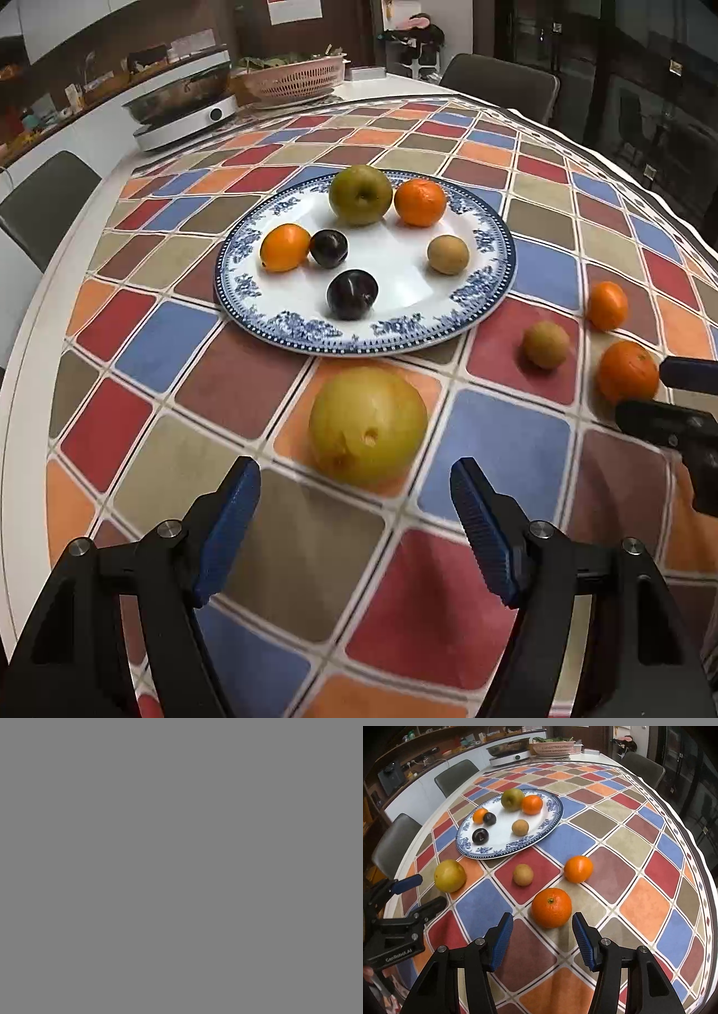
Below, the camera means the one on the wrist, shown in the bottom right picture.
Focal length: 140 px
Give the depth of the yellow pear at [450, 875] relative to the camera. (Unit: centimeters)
14.7 cm
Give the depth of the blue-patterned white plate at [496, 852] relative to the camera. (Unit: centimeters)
18.4 cm
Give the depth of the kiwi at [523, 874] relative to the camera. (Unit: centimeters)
15.1 cm
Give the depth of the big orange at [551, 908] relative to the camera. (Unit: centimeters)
11.9 cm
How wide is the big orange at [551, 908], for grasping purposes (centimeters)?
4.0 cm
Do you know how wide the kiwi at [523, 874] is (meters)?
0.024 m
